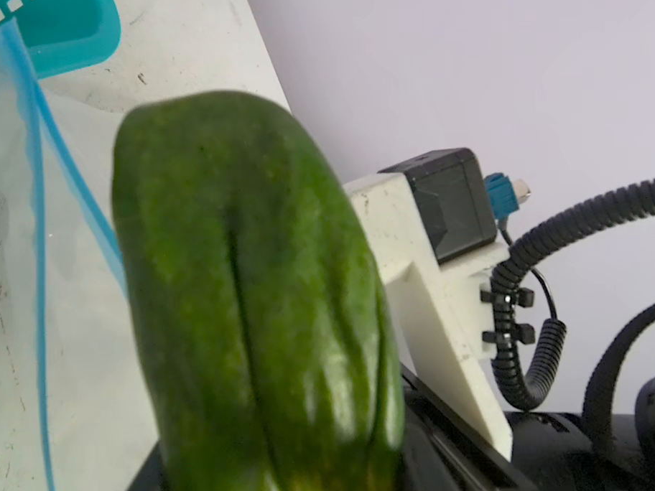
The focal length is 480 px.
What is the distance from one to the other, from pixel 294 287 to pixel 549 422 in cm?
15.6

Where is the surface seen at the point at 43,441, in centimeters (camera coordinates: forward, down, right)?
(26.6, 9.7, -15.4)

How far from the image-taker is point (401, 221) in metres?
0.152

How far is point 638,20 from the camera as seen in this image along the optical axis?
57.5 cm

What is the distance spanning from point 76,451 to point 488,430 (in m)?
0.240

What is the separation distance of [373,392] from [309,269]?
0.020 m

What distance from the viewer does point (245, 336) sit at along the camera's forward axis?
0.243 feet

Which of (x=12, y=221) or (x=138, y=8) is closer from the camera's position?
(x=12, y=221)

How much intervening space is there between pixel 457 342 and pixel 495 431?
27 mm

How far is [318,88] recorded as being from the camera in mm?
709

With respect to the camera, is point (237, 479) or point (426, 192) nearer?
point (237, 479)

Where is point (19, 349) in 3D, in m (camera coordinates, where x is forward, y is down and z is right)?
(0.269, 0.053, -0.173)

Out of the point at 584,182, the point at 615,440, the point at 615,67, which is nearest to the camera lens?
the point at 615,440

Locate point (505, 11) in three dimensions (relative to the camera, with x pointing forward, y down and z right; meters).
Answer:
(0.611, -0.285, 0.229)

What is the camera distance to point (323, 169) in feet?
0.273

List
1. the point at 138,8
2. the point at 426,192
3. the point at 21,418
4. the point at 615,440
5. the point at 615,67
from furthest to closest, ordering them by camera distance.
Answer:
the point at 615,67 > the point at 138,8 > the point at 21,418 > the point at 615,440 > the point at 426,192

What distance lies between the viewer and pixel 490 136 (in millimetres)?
662

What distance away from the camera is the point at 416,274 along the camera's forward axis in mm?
156

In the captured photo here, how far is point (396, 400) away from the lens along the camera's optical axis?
8.0 cm

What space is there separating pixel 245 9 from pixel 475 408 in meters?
0.617

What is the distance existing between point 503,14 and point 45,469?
645 millimetres

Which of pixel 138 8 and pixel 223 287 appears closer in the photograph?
pixel 223 287

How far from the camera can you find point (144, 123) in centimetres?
7.9
